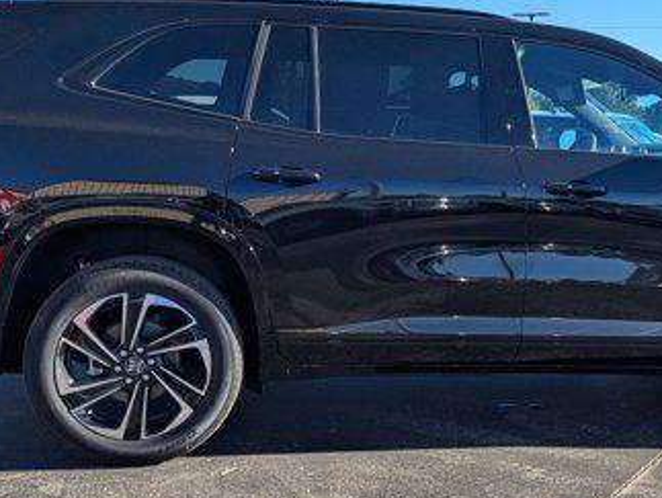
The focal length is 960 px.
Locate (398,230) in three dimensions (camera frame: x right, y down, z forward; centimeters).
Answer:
(28, -8, 388)

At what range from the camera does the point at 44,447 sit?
14.3 ft

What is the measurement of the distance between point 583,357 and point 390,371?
2.71 feet

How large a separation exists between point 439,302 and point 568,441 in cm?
99

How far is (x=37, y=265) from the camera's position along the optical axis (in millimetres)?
4083

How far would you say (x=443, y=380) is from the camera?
537cm

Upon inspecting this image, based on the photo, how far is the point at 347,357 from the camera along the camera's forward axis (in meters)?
4.01

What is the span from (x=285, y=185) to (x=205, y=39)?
0.75 metres

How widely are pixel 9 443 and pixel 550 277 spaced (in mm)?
2469

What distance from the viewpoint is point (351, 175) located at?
389 cm

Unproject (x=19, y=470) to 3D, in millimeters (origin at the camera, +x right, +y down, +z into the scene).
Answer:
(-1251, 893, 4118)

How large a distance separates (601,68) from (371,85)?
41.0 inches

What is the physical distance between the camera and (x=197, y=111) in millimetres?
3995

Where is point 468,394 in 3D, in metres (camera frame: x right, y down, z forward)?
(0.73, 0.77, 5.08)

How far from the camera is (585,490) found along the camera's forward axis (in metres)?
3.74

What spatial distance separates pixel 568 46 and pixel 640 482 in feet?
6.19

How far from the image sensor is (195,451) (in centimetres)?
427

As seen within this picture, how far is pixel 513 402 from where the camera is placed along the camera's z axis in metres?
4.91
